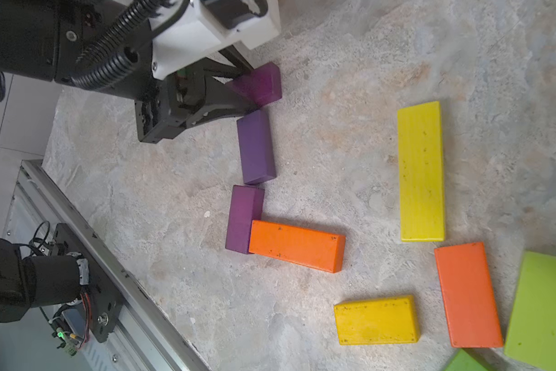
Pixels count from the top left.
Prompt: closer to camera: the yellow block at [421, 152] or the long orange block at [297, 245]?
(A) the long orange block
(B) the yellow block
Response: B

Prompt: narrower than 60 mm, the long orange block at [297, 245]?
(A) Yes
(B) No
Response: A

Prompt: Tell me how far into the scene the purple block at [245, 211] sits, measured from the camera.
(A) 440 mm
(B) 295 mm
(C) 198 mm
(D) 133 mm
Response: B

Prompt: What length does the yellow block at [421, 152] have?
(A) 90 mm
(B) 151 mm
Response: A

